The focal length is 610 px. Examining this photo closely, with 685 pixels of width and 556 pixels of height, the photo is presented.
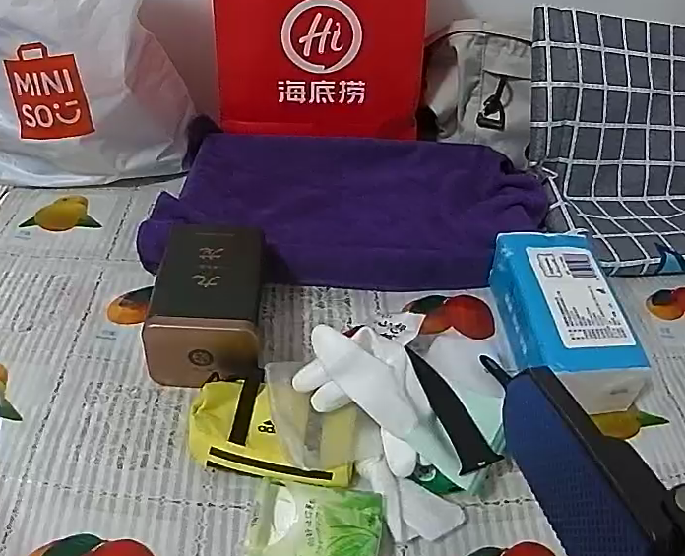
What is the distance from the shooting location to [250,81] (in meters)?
0.628

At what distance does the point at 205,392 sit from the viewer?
1.348 ft

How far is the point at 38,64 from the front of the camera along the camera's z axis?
496 mm

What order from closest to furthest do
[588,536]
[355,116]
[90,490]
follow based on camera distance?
1. [588,536]
2. [90,490]
3. [355,116]

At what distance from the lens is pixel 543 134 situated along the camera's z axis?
618 mm

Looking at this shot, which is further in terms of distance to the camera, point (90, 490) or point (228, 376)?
point (228, 376)

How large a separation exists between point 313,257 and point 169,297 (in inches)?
5.53

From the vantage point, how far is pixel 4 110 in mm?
540

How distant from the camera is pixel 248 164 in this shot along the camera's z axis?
0.641m

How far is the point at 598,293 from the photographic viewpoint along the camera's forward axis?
0.471 meters

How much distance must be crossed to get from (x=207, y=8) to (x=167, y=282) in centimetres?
41.1

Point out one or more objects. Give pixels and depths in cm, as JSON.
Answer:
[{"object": "red paper bag", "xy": [318, 28], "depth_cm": 59.3}, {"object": "yellow pouch", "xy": [239, 426], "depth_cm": 39.2}, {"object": "folded purple towel", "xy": [352, 205], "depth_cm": 63.0}, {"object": "brown box", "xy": [210, 303], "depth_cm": 42.7}, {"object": "white Miniso bag", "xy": [57, 47], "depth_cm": 48.6}, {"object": "blue tissue pack", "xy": [569, 318], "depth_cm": 44.7}]

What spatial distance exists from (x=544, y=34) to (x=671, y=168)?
247mm

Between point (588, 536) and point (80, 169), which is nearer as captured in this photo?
point (588, 536)

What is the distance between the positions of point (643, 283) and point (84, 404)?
0.532 meters

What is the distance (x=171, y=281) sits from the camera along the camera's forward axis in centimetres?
44.2

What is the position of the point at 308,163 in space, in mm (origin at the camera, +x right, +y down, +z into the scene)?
(-37, -125, 659)

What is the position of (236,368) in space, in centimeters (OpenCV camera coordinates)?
(-7.5, 6.6, 43.0)
